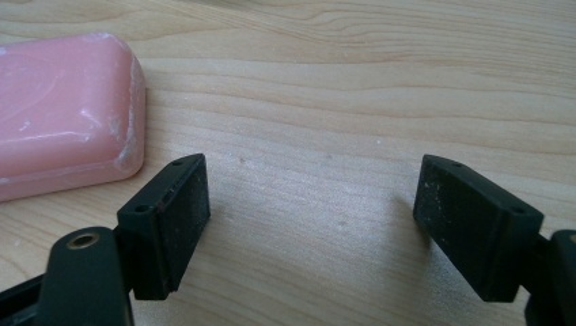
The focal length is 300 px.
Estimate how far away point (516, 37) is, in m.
0.148
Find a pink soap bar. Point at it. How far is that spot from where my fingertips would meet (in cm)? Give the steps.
Where the fingertips would meet: at (310, 180), depth ≈ 11.2 cm
Pink soap bar: at (72, 94), depth ≈ 9.3 cm
Forward = object depth − fingertip depth = 9.3 − 11.2 = -1.9 cm
Right of the fingertips ≈ -7.7 cm
Down from the fingertips ≈ -2.8 cm
Distance = √(forward² + right² + down²) = √((-1.9)² + (-7.7)² + (-2.8)²) = 8.4 cm
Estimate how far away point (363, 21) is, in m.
0.153
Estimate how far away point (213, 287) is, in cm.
9.3
